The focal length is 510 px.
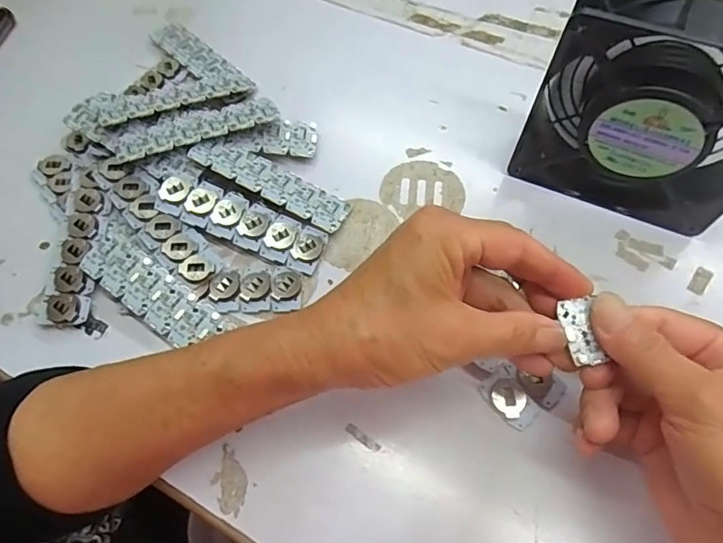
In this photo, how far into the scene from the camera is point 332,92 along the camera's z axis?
38.2 cm

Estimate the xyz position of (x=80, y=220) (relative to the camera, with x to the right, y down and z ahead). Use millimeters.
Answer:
(-177, -32, 311)

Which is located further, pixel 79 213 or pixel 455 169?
pixel 455 169

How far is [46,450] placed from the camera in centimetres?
20.4

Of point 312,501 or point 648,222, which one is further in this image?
point 648,222

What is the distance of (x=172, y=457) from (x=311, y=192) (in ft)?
0.581

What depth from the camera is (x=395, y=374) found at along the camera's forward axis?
8.23 inches

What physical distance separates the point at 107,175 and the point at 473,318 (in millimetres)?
246

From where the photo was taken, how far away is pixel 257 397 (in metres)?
0.215

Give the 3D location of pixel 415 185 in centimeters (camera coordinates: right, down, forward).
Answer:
(3.6, -5.8, 34.7)

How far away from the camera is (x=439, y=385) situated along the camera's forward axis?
0.921 feet

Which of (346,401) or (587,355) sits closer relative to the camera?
(587,355)

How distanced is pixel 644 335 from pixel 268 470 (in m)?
0.184

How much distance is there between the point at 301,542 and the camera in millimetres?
245

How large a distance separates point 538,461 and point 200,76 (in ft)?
1.132

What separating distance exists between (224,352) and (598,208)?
256 mm

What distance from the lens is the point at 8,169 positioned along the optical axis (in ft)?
1.329

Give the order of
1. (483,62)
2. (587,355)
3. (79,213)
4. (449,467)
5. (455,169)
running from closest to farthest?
(587,355) → (449,467) → (79,213) → (455,169) → (483,62)

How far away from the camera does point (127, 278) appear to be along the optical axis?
0.292m

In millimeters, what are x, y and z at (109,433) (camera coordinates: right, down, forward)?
(-105, 67, 207)

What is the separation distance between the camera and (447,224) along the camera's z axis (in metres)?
0.212

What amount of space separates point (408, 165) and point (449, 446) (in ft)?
0.607

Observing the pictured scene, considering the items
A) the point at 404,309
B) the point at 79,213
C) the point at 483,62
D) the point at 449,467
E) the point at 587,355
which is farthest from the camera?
the point at 483,62
